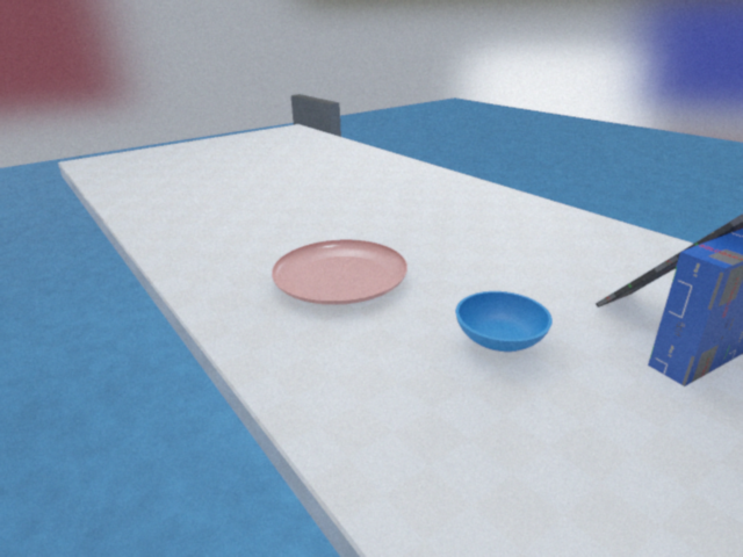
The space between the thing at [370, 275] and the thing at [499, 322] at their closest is 76 millimetres.
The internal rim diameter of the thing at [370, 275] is 143 millimetres.
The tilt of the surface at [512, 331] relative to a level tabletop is 1 deg.
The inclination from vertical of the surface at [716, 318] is 0 deg.
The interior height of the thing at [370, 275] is 12 millimetres.
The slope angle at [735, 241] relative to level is 0 deg.
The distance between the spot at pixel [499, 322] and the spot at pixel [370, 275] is 154 millimetres.
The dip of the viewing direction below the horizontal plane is 28 deg.
